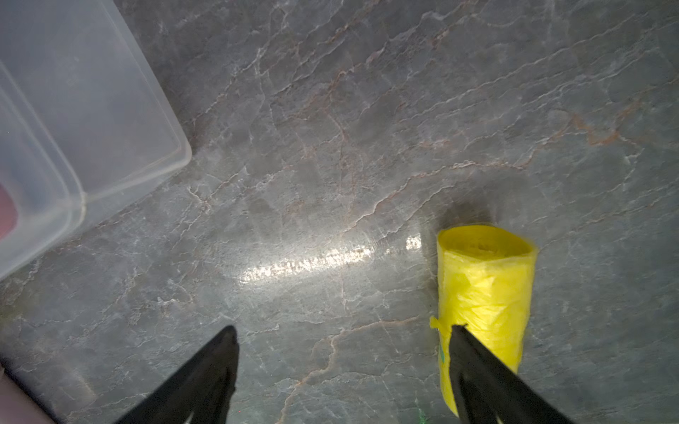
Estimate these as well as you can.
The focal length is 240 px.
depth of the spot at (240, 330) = 22 centimeters
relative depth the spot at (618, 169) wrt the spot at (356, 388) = -8 centimeters
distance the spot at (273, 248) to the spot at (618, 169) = 24 centimeters
